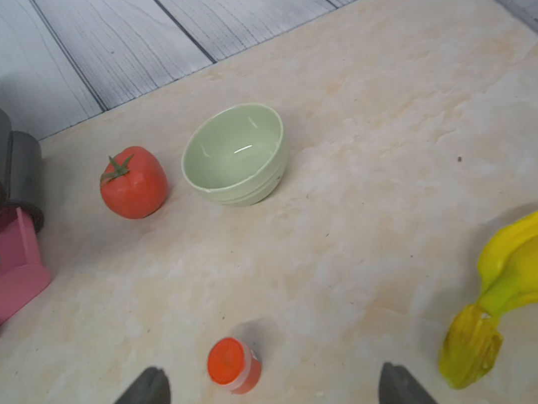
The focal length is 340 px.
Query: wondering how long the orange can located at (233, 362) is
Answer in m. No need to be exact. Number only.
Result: 0.04
